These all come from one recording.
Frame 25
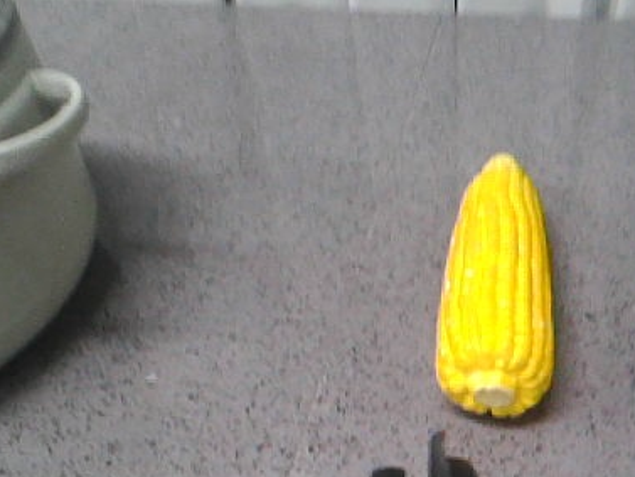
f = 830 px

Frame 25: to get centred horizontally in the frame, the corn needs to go left.
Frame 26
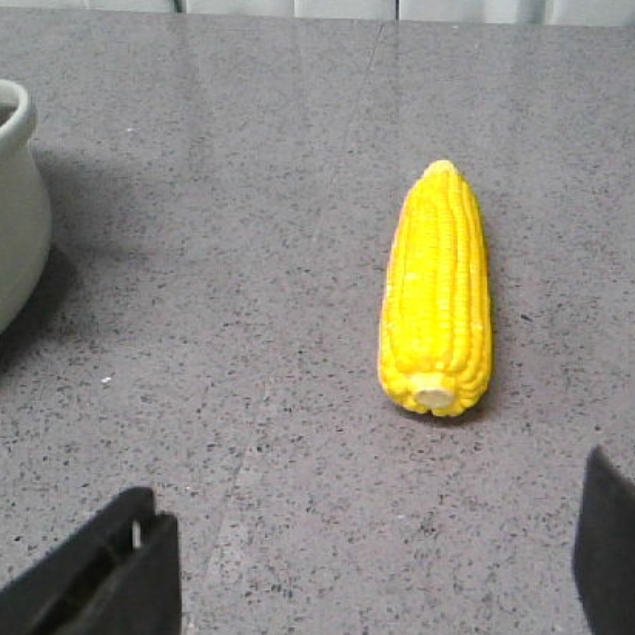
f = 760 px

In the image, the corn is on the right.
